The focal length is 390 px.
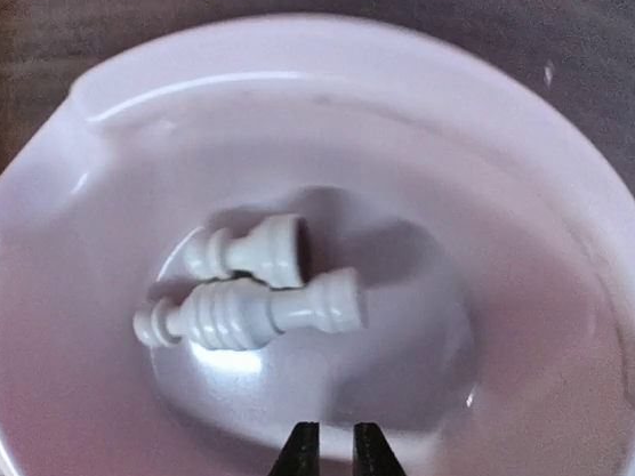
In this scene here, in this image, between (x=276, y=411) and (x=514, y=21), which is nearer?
(x=514, y=21)

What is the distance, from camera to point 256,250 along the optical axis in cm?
8.3

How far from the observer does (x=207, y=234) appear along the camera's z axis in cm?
8.8

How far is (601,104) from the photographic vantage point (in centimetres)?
8.2

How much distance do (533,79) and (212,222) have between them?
8.8 centimetres

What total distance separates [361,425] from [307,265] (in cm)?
4.2

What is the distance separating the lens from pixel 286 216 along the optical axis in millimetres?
85

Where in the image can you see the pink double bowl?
(303, 43)

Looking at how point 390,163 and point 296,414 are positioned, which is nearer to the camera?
point 390,163

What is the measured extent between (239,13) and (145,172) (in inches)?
1.82

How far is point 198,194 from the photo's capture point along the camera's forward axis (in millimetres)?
85

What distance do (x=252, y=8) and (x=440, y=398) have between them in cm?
11.0

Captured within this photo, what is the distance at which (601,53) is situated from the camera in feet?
0.258

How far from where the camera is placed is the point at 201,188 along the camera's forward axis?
0.277 ft

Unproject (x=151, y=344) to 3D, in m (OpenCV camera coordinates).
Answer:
(-0.044, 0.028, 0.093)

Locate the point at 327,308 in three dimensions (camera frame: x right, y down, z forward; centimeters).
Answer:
(0.2, 1.5, 8.0)

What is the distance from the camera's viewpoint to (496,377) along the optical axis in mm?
84
